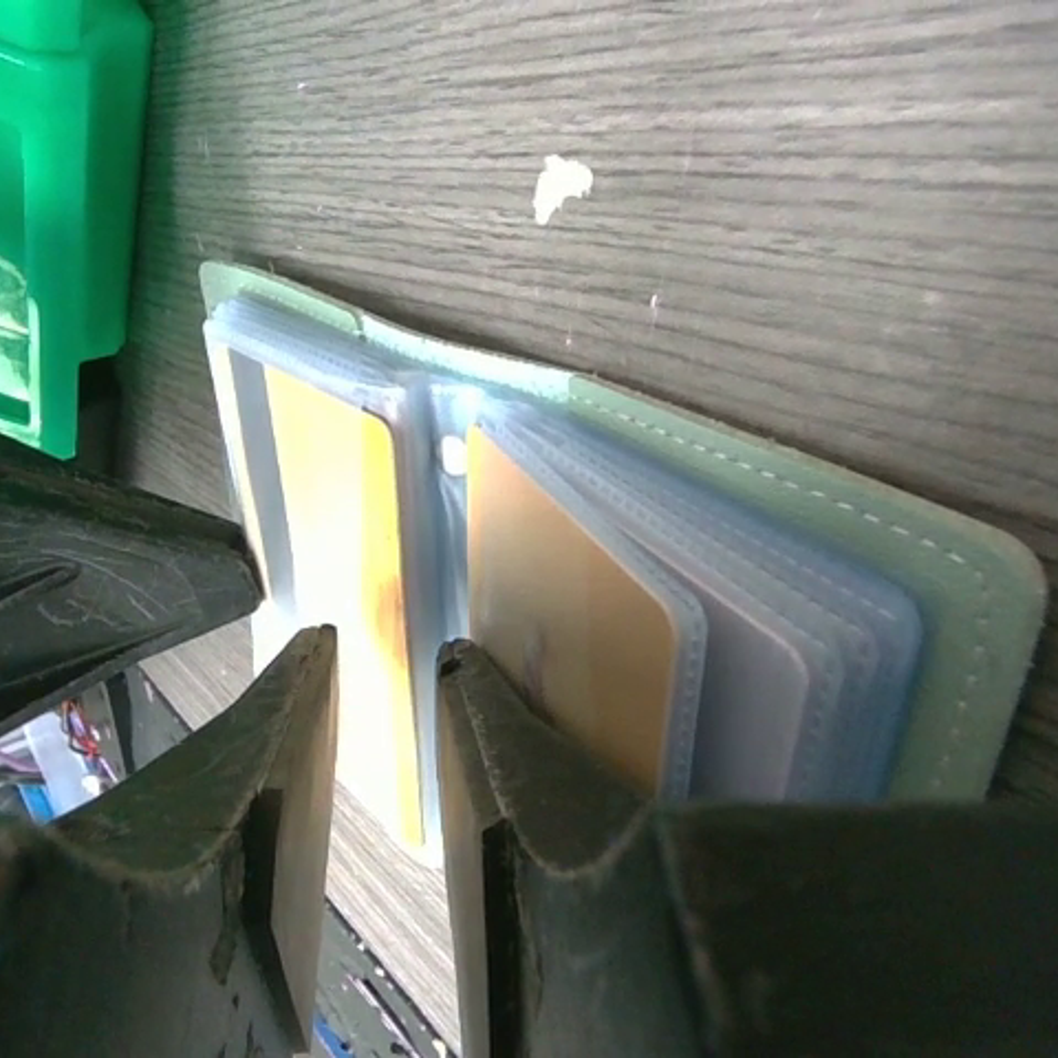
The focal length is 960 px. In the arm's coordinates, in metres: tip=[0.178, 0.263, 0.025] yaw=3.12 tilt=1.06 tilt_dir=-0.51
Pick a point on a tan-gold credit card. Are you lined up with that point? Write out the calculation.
Tan-gold credit card: pixel (333, 439)
Going straight down, the gripper lands at: (397, 651)
Error right in the picture ≈ -0.016 m
Error up in the picture ≈ 0.032 m
Picture right, in the arm's axes = (cos(yaw), sin(yaw)) = (cos(3.12), sin(3.12)) = (-1.000, 0.022)
Picture up, in the arm's axes = (-sin(yaw), cos(yaw)) = (-0.022, -1.000)
Move = error right × picture right + error up × picture up = -0.016 × (-1.000, 0.022) + 0.032 × (-0.022, -1.000) = (0.015, -0.032) m
Target = tip + move = (0.178, 0.263) + (0.015, -0.032) = (0.193, 0.231) m
Distance to move = √(0.015² + (-0.032)²) = 0.035 m
Lined up (within 0.02 m)? 0.035 ≥ 0.02, so no
